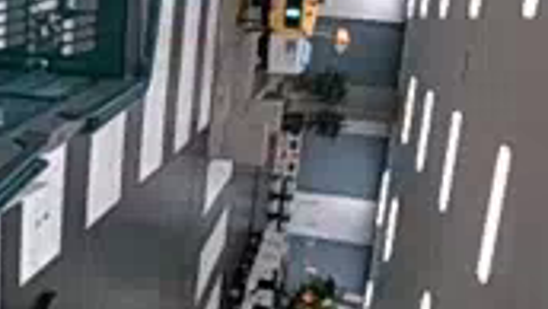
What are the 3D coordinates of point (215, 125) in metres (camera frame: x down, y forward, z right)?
(-0.280, 6.709, -0.591)

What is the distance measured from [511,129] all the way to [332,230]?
5.89m

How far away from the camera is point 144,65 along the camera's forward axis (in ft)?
1.62

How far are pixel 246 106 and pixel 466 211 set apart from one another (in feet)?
8.67

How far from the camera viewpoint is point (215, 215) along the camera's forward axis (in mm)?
7687

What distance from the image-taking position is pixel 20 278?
98.96 inches

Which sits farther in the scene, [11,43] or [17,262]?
[17,262]

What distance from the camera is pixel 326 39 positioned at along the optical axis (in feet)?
39.47

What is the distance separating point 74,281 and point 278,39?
6305mm

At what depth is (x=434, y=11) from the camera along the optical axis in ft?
35.62

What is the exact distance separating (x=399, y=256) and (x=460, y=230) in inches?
133.23

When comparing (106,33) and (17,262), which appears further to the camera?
(17,262)

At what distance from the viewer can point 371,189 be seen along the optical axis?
468.93 inches

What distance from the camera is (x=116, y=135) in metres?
3.52

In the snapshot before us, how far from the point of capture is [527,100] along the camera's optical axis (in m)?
6.07

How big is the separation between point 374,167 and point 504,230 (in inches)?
226.58

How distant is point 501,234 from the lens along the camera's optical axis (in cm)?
625.1

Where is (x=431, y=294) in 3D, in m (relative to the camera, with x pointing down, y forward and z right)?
(1.669, 8.608, 1.830)

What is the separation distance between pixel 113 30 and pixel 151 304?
4705mm

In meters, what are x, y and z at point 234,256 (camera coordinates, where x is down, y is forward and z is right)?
(1.499, 10.228, -0.619)

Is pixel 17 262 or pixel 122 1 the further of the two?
pixel 17 262
